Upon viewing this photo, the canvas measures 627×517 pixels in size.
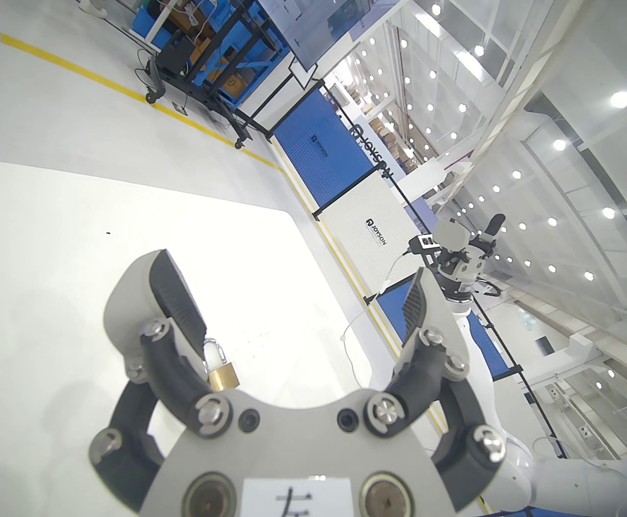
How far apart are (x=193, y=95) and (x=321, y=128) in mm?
1789

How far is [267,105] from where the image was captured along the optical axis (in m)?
3.179

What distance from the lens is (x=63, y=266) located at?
228mm

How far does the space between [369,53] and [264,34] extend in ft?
17.492

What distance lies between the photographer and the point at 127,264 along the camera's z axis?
28.6cm

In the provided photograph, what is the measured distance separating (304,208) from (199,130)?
1.647 meters

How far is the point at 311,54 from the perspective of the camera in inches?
88.57

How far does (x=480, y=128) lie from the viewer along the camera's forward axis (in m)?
4.762

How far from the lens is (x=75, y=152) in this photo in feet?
3.474

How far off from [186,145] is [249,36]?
147.7 cm

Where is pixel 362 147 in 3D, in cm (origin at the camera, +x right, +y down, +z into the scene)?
(78.2, -151.6, 314.0)

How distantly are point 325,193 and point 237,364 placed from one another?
328.6 centimetres

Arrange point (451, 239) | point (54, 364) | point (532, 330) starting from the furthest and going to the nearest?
1. point (532, 330)
2. point (451, 239)
3. point (54, 364)

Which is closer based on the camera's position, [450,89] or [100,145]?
[100,145]

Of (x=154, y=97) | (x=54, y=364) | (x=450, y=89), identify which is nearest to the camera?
(x=54, y=364)

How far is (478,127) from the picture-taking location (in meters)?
4.833

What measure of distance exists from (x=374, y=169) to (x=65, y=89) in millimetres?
2968

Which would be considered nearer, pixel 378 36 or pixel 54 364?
pixel 54 364

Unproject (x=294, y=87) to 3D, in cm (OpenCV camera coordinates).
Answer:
(-13.7, -235.4, 314.2)

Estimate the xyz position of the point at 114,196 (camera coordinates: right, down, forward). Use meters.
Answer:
(-0.266, -0.088, 0.314)

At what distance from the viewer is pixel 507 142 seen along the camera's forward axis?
464.0cm

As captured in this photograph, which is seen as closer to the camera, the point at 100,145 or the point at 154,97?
the point at 100,145

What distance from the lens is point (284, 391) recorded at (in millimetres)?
394
